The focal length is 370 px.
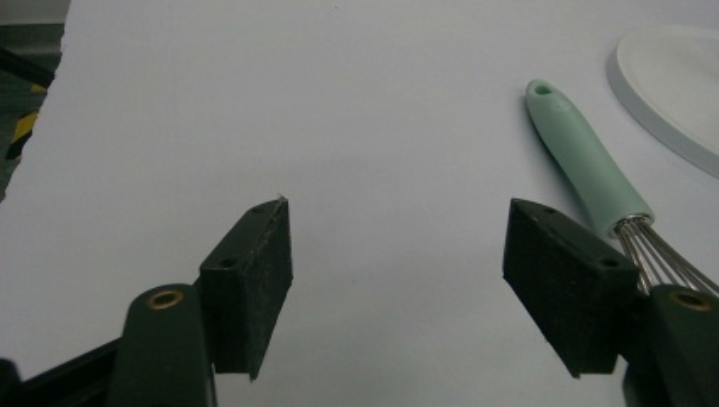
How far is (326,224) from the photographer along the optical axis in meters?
0.175

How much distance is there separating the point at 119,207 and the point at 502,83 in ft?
0.811

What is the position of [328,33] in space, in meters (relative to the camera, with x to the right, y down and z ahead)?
(-0.024, -0.130, 0.279)

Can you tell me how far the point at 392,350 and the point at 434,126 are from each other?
137 millimetres

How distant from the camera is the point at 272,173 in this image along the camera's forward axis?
0.191m

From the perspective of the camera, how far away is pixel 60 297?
143mm

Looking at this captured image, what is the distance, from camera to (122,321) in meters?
0.140

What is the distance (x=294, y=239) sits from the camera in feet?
0.552

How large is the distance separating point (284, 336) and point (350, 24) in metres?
0.245

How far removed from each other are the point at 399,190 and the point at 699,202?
17.3 centimetres

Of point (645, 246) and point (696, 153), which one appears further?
point (696, 153)

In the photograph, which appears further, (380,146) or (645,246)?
(380,146)

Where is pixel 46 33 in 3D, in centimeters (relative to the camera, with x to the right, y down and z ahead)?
(-101.7, -55.5, 118.8)

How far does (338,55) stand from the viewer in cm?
26.3

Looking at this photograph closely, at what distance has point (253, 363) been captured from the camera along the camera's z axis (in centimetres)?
7.1

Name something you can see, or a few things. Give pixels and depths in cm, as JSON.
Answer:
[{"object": "mint-green handle", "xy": [579, 158], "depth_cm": 19.0}]

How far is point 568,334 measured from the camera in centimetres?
7.5

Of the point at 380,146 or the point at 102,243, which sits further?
the point at 380,146
